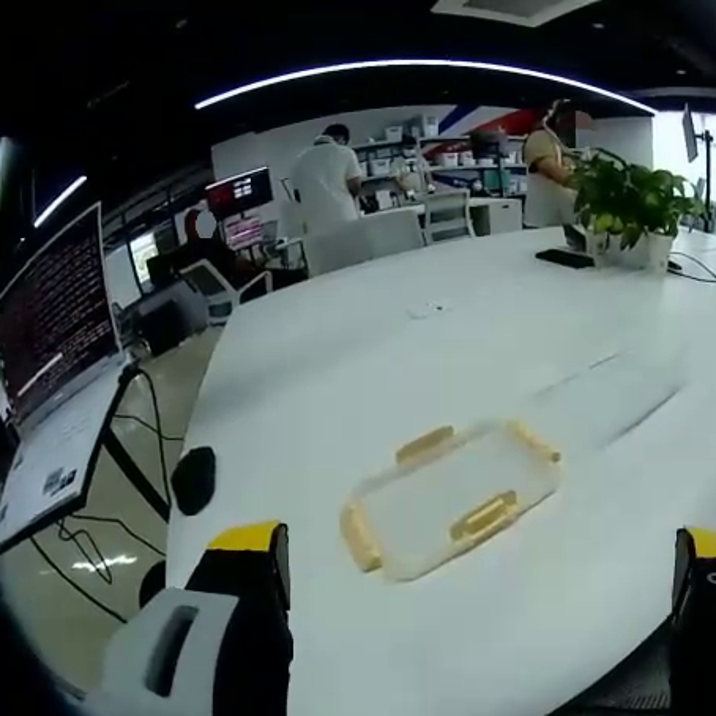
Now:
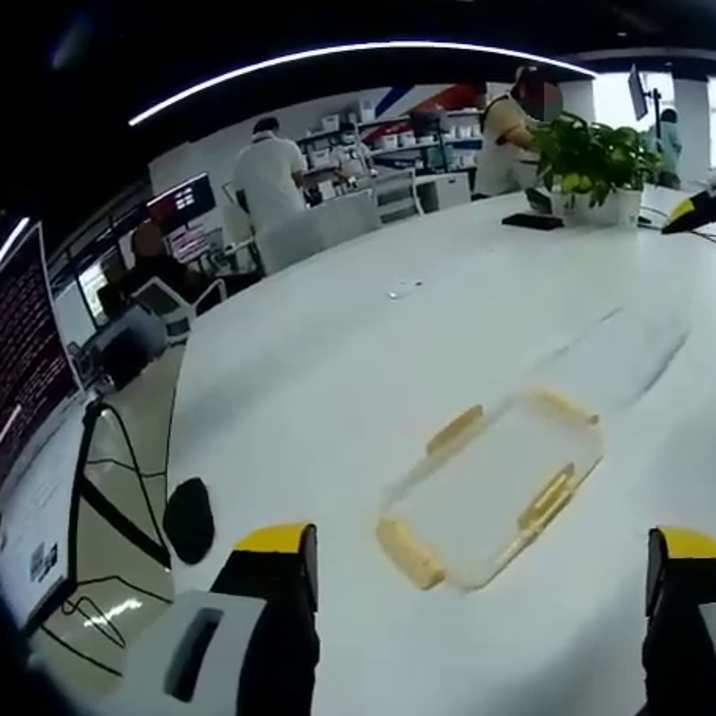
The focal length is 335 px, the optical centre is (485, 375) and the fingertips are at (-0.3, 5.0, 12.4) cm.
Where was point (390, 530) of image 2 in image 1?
[348, 516]
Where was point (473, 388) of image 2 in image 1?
[457, 411]
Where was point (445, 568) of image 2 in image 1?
[382, 557]
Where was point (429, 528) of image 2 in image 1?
[382, 523]
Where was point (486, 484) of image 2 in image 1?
[440, 496]
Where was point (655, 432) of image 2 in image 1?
[615, 477]
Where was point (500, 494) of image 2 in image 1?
[450, 506]
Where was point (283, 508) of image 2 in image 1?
[275, 484]
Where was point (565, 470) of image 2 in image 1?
[504, 496]
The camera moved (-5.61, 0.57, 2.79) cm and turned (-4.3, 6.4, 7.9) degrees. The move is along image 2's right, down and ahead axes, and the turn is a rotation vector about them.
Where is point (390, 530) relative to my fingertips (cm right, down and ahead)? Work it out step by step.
In image 1: (348, 516)
Lens distortion: too large to triangulate
Depth by eye ≈ 22.7 cm
Right of the camera ≈ -7.2 cm
Down from the camera ≈ 11.7 cm
Offset = (right, down, depth) − fingertips = (-7.2, 11.7, 22.7) − (-0.3, 5.0, 12.4) = (-6.9, 6.7, 10.3) cm
If I closed now, would that point be between the fingertips? no
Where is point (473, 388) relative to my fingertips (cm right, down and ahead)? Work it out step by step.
In image 1: (457, 411)
Lens distortion: small
With the camera's turn undone = (457, 411) rotated by (4.3, -6.4, -7.9) degrees = (423, 392)
Parallax in x = 423 − 473 = -50 px
Pixels from centre = 423 − 485 = -62 px
Depth = (focal length × move right − pixels from centre × move ahead) ÷ parallax = (335 × (-5.61) − (-62) × 2.79) ÷ (-50) = (-1879.35 − (-172.98)) ÷ (-50) = -1706.37 ÷ (-50) = 34.1 cm
Right of the camera = (x − centre x) × depth ÷ focal length = (473 − 485) × 34.1 ÷ 335 = -1.2 cm
Down from the camera = (y − centre y) × depth ÷ focal length = (388 − 375) × 34.1 ÷ 335 = 1.3 cm
Offset = (right, down, depth) − fingertips = (-1.2, 1.3, 34.1) − (-0.3, 5.0, 12.4) = (-0.9, -3.7, 21.7) cm
If I closed now, would that point be between the fingertips? no
